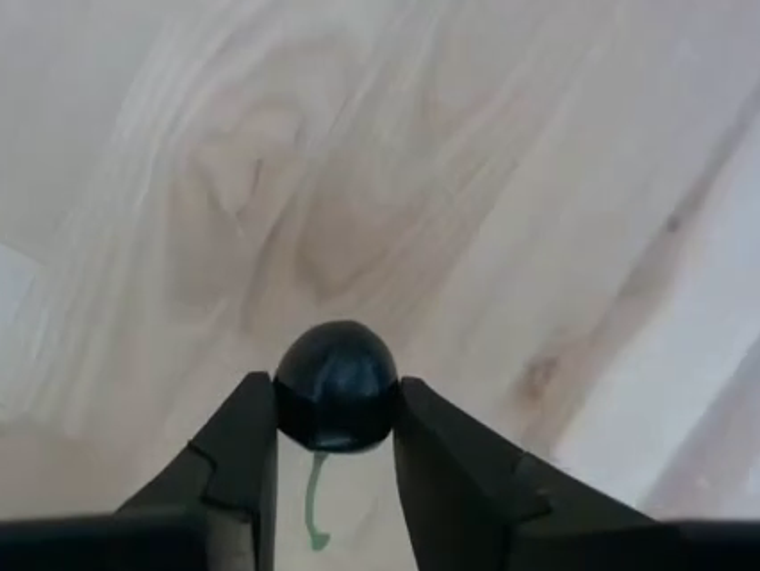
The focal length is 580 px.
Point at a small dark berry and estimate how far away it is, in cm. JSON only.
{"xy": [336, 384], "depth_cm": 9.0}
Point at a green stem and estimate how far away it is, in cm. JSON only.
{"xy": [318, 539], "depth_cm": 16.3}
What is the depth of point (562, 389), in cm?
16.3
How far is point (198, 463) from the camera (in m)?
0.07
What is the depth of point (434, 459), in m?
0.08
